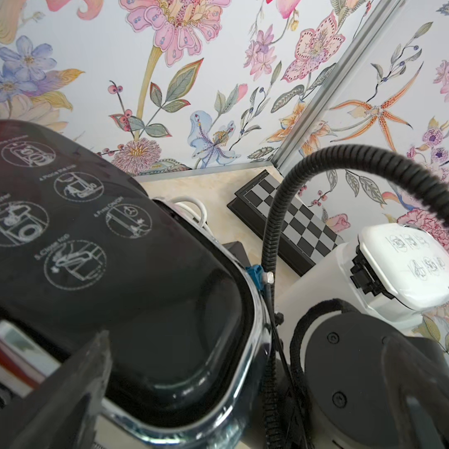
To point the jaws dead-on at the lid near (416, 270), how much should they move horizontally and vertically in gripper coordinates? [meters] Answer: 0.181 m to the right, then 0.116 m down
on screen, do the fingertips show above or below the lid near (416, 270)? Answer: below
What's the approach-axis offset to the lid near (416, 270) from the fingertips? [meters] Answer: 0.171 m
